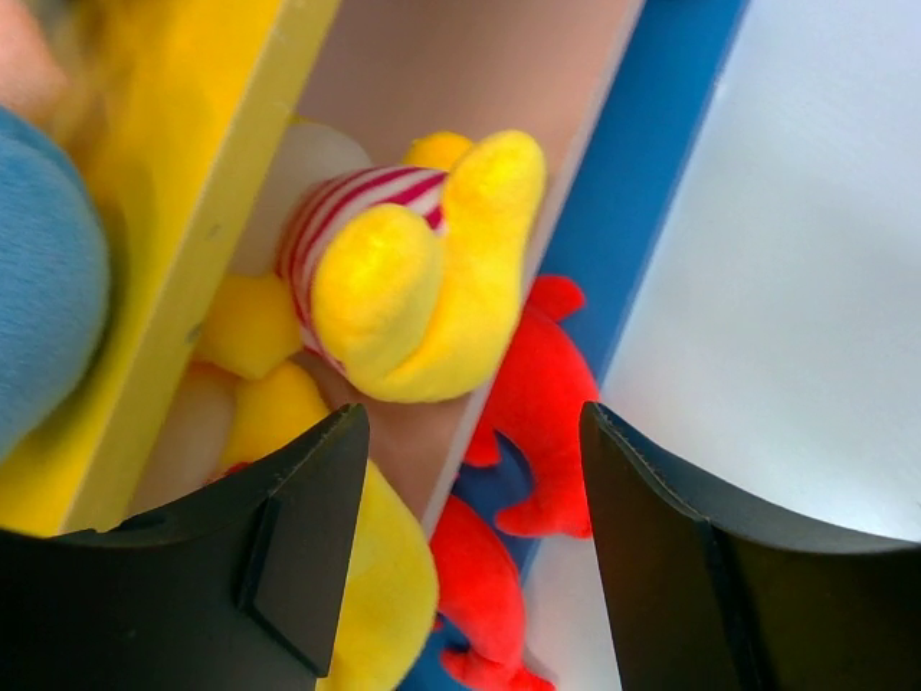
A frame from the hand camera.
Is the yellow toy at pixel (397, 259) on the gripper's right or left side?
left
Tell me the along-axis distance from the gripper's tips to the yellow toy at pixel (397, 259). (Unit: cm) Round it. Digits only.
3
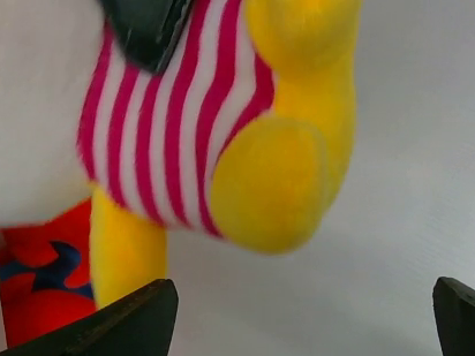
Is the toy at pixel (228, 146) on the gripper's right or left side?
left
